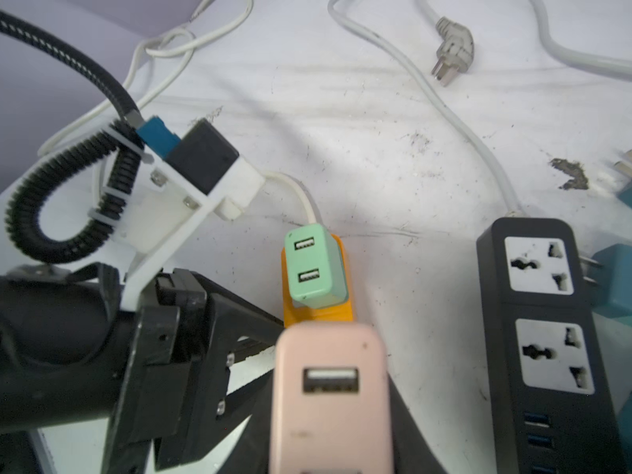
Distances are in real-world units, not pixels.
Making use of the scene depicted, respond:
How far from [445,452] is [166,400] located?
16.6cm

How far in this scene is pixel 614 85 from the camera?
222mm

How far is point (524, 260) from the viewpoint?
0.17 m

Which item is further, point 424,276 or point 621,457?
point 424,276

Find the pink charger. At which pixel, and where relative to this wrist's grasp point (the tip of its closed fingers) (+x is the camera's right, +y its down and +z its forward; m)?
(328, 385), offset (0.000, -0.017, -0.037)

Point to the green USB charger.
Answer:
[309, 267]

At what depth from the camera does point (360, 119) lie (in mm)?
273

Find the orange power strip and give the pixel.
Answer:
(318, 314)

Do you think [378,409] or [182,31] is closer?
[378,409]

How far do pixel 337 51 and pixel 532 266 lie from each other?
0.30 meters

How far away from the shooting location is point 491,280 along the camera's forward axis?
17.5 centimetres

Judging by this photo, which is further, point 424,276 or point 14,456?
point 14,456

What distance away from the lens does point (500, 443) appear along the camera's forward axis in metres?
0.16

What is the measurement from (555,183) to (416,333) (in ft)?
0.53

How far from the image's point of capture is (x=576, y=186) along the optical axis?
7.95 inches

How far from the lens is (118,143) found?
13.0cm

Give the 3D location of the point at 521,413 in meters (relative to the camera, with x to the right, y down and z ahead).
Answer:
(0.112, 0.089, 0.142)

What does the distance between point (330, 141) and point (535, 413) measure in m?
0.25

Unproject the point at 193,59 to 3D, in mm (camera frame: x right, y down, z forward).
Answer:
(-172, -235, 378)

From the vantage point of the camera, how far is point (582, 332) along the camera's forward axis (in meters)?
0.15
